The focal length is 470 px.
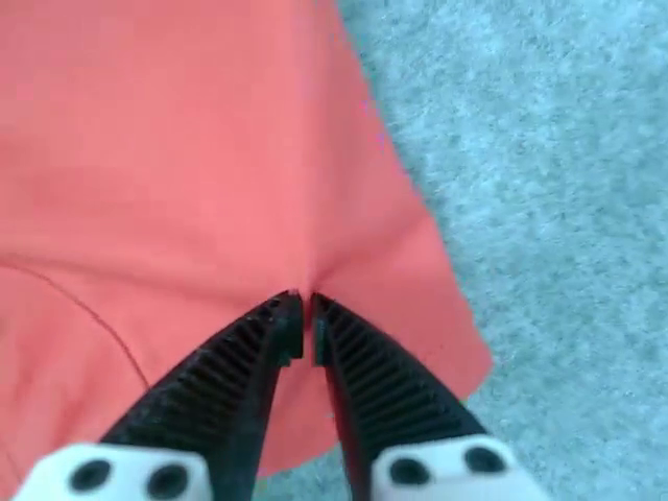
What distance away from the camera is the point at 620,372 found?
0.645 ft

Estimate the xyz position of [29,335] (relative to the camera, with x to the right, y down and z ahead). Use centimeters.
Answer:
(-10.5, 3.2, 16.8)

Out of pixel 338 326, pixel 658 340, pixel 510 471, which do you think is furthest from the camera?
pixel 658 340

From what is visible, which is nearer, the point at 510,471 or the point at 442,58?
the point at 510,471

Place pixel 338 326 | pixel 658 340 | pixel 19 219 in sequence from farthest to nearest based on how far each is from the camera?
pixel 658 340 → pixel 19 219 → pixel 338 326

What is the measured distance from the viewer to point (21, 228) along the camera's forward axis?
0.15 metres

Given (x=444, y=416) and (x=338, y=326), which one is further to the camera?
(x=338, y=326)

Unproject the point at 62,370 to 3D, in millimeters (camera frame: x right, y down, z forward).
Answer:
(-96, 45, 172)

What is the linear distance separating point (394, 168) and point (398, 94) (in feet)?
0.07

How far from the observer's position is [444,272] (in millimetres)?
169

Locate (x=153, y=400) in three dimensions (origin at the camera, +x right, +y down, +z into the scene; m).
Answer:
(-0.033, 0.029, 0.090)

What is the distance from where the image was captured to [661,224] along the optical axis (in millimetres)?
174

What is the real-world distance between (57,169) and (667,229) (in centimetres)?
21.1

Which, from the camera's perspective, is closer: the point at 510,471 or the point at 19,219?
the point at 510,471

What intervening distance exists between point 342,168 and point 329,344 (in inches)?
2.32

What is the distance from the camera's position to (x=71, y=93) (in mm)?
140

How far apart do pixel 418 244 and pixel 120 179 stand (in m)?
0.10

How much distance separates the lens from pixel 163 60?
0.450 ft

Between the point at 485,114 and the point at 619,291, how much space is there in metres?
0.09

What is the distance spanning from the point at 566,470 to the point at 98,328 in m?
0.21

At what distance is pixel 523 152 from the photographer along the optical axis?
0.521ft

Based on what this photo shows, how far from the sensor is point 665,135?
16.2cm

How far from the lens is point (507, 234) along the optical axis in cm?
16.9
